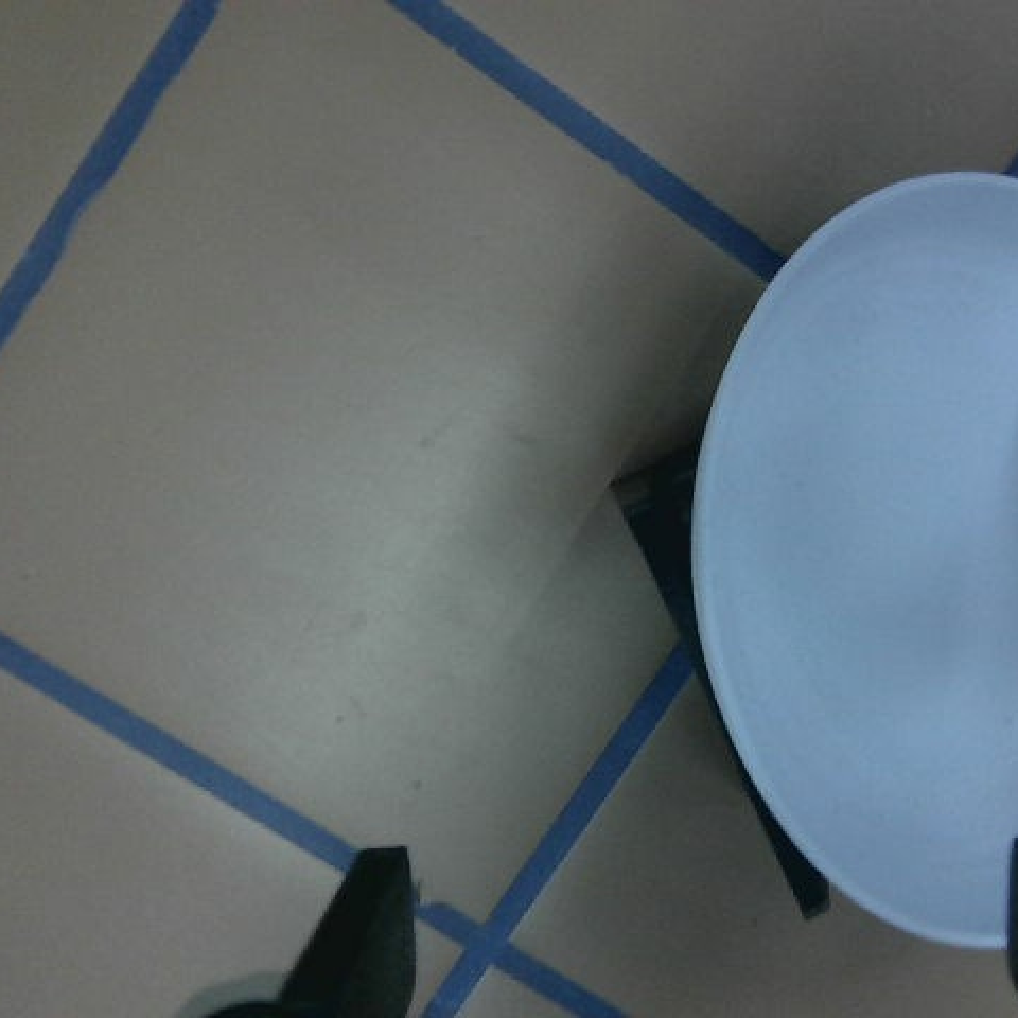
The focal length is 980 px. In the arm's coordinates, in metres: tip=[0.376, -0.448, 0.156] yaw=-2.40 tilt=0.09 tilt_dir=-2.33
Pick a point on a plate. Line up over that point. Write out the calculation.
Plate: at (976, 524)
Spot straight below the gripper: (623, 640)
Gap right in the image ≈ 0.107 m
Gap up in the image ≈ 0.038 m
Image right, in the arm's axes = (cos(yaw), sin(yaw)) = (cos(-2.40), sin(-2.40)) = (-0.737, -0.675)
Image up, in the arm's axes = (-sin(yaw), cos(yaw)) = (0.675, -0.737)
Move = gap right · image right + gap up · image up = 0.107 · (-0.737, -0.675) + 0.038 · (0.675, -0.737) = (-0.053, -0.100) m
Target = tip + move = (0.376, -0.448) + (-0.053, -0.100) = (0.323, -0.548) m
Distance to move = √((-0.053)² + (-0.100)²) = 0.113 m
Lined up before moving (within 0.02 m)? 0.113 ≥ 0.02, so no
